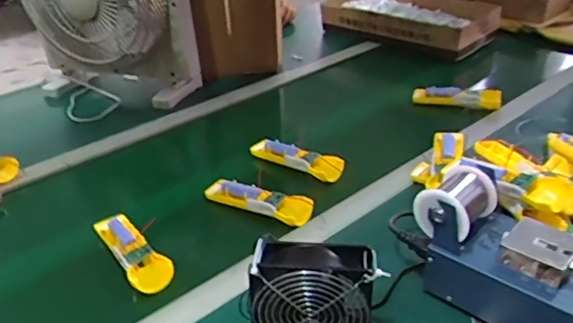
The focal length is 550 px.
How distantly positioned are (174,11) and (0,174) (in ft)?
1.431

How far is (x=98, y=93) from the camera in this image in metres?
1.196

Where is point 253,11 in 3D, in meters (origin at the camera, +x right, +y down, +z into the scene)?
(-0.069, -0.312, 1.156)

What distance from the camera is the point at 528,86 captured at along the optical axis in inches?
51.31

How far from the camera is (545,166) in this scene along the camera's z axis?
0.720 meters

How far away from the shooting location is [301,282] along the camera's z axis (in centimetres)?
52.9

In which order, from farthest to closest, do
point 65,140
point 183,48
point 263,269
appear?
point 65,140
point 183,48
point 263,269

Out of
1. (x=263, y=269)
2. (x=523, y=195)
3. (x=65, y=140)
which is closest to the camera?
(x=263, y=269)

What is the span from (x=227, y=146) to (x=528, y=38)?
698mm

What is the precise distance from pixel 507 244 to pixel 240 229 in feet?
1.309

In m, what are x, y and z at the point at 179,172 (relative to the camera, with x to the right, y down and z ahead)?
(-0.213, 0.022, 1.105)

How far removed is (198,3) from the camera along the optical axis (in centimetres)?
117.7

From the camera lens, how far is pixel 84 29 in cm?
110.7

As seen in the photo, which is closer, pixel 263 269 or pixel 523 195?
pixel 263 269

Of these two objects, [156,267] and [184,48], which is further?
[184,48]

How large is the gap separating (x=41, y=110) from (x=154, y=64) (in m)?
0.286

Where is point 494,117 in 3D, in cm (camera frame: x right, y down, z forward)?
(34.7, -7.3, 92.4)

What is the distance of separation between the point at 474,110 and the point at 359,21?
43.9 centimetres

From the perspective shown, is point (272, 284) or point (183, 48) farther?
point (183, 48)

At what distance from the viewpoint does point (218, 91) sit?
1.147m

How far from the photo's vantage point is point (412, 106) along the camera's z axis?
107.0cm

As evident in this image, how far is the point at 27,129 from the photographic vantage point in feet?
4.083

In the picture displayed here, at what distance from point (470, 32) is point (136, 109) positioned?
75.2 cm
